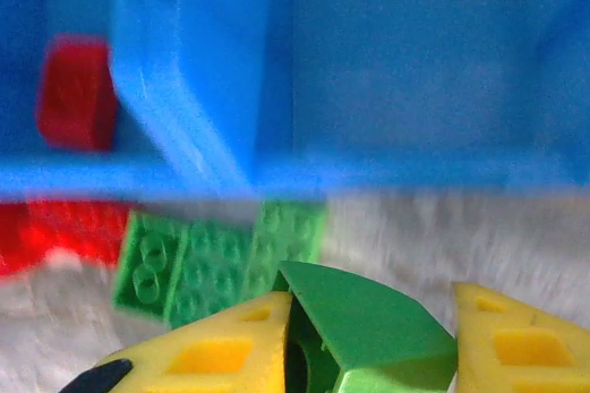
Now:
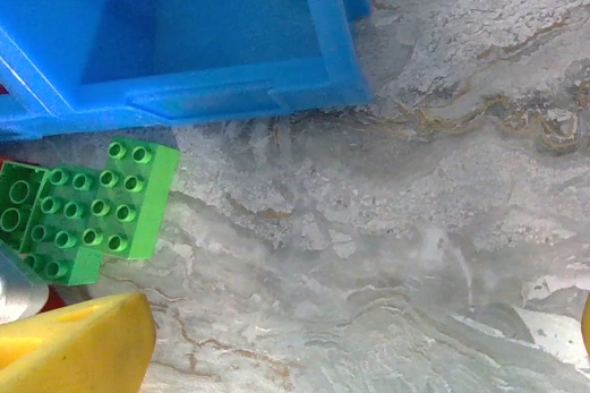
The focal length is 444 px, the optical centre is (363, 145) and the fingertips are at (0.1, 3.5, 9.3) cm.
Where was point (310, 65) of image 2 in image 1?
[559, 159]
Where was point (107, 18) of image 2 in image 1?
[266, 63]
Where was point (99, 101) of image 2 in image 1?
[278, 175]
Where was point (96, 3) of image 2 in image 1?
[260, 48]
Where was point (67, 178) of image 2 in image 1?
[211, 244]
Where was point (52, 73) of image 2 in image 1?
[233, 143]
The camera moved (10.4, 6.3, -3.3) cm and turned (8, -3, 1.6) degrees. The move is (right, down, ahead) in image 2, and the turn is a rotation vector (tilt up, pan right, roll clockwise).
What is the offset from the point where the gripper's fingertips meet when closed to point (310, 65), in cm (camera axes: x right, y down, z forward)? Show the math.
In image 1: (559, 159)
Lens distortion: small
Without the rotation = (559, 159) rotated by (-8, 3, -1.6) degrees = (592, 217)
Parallax in x = 592 - 310 = 282 px
Pixels from centre = 592 - 363 = 229 px
Depth = (focal length * move right - pixels from centre * move ahead) / parallax = (444 * 10.4 - 229 * (-3.3)) / 282 = (4617.6 - (-755.7)) / 282 = 5373.3 / 282 = 19.1 cm
Right of the camera = (x - centre x) * depth / focal length = (310 - 363) * 19.1 / 444 = -2.3 cm
Down from the camera = (y - centre y) * depth / focal length = (65 - 145) * 19.1 / 444 = -3.4 cm
Offset = (right, down, depth) - fingertips = (-2.3, -3.4, 19.1) - (0.1, 3.5, 9.3) = (-2.4, -6.9, 9.8) cm
Between the fingers? no
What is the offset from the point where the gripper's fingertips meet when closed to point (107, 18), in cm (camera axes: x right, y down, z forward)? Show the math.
In image 1: (266, 63)
Lens distortion: small
Without the rotation = (266, 63) rotated by (-8, 3, -1.6) degrees = (290, 129)
Parallax in x = 290 - 107 = 183 px
Pixels from centre = 290 - 363 = -73 px
Depth = (focal length * move right - pixels from centre * move ahead) / parallax = (444 * 10.4 - (-73) * (-3.3)) / 183 = (4617.6 - 240.9) / 183 = 4376.7 / 183 = 23.9 cm
Right of the camera: about -14.0 cm
Down from the camera: about -6.9 cm
Offset = (right, down, depth) - fingertips = (-14.0, -6.9, 23.9) - (0.1, 3.5, 9.3) = (-14.1, -10.4, 14.6) cm
Between the fingers? no
